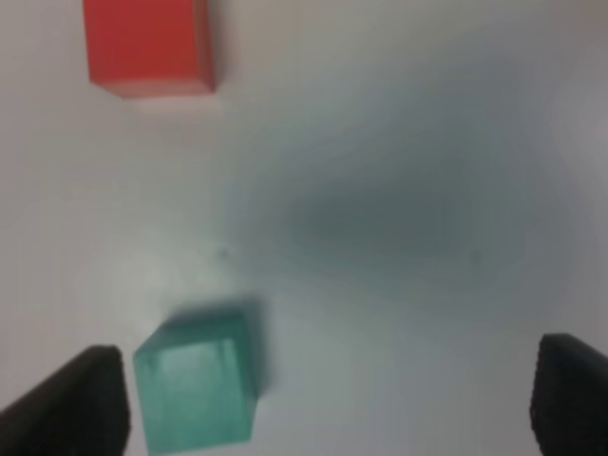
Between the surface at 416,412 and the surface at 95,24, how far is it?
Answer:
203 millimeters
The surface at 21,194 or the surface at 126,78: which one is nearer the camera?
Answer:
the surface at 126,78
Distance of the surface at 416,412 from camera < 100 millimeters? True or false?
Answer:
false
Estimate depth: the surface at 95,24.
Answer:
205 millimeters
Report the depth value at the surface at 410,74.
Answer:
251 millimeters
